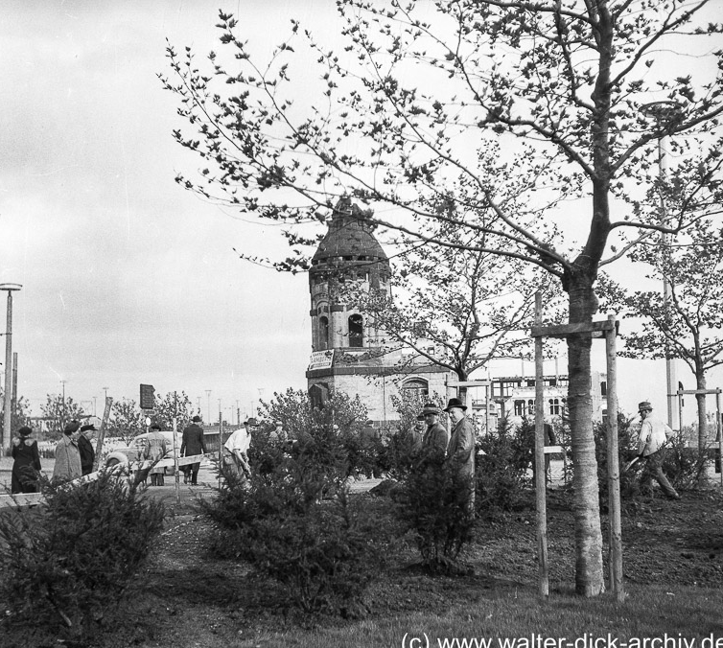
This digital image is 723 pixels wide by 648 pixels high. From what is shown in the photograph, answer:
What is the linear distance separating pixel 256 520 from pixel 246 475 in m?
1.19

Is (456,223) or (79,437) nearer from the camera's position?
(456,223)

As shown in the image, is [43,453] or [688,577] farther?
[43,453]

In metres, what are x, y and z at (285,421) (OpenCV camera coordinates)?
(-3.01, 3.85, 32.46)

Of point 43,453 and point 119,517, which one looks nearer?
point 119,517

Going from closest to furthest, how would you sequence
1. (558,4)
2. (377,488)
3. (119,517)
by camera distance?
(119,517) < (558,4) < (377,488)

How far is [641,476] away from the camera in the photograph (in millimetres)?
14097

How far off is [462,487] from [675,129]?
422 centimetres

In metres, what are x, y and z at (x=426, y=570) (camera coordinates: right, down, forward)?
(0.71, 2.72, 9.03)

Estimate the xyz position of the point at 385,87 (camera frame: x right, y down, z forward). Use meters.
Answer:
(0.25, -2.44, 8.49)

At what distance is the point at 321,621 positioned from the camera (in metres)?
7.06

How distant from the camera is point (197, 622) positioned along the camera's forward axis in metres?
6.98

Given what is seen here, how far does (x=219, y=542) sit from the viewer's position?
901 cm

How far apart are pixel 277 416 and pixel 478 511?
23.6 metres

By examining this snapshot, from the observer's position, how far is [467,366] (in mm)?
21080

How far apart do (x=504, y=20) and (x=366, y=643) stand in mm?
5548

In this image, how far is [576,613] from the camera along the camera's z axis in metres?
7.13

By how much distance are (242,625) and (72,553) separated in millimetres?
1575

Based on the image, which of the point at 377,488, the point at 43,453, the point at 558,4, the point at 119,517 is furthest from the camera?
the point at 43,453

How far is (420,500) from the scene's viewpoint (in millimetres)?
8935

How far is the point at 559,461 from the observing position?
33667 millimetres

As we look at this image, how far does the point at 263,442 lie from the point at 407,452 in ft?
24.7

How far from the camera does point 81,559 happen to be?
634 centimetres
